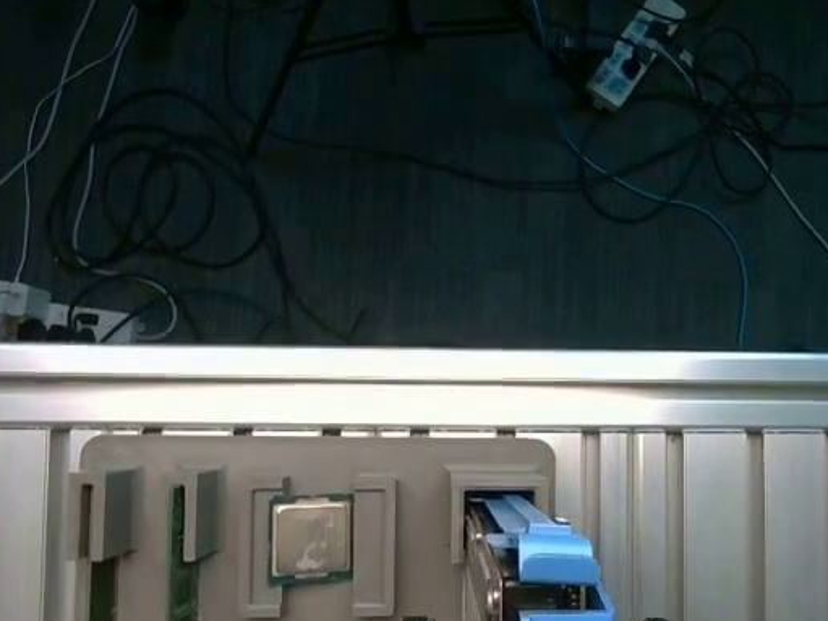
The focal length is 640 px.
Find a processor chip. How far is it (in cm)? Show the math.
Pixel: (310, 550)
Edges: (310, 496), (310, 581)
Apparent size = 581 - 496 = 85 px
True size: about 3.6 cm
Depth = focal length * true size / apparent size = 640 * 3.6 / 85 = 27.1 cm
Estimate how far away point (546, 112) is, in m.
1.162
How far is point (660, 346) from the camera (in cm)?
115.3
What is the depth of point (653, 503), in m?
0.300
